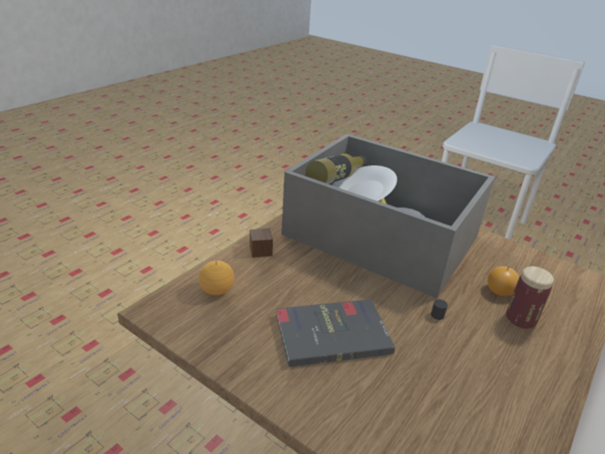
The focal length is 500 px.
range to the bottle seen at column 334, row 168	115.3 centimeters
the spot at column 535, row 144 range from camera	242.5 centimeters
distance from the cylinder seen at column 439, row 309 to the block seen at column 261, row 242	40.6 centimeters
the spot at column 322, row 318 camera range	96.4 centimeters
the cylinder seen at column 439, row 309 depth (from camera)	99.4 centimeters
straight-line distance the plate seen at column 370, row 181 to the bottle seen at column 334, row 168	16.9 centimeters
